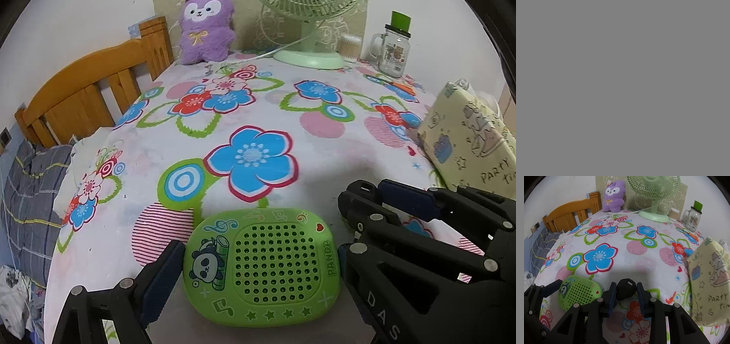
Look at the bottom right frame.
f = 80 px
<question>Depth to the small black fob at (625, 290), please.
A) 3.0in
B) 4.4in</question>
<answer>B</answer>
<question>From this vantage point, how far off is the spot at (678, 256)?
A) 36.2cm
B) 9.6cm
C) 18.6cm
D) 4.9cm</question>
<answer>C</answer>
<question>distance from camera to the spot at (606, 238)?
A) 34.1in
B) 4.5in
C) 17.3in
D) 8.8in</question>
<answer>D</answer>
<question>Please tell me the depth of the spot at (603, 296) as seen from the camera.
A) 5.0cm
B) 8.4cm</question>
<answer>B</answer>
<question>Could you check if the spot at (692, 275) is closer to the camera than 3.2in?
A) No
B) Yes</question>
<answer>A</answer>
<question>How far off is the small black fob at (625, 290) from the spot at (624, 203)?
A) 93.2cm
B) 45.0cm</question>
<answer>B</answer>
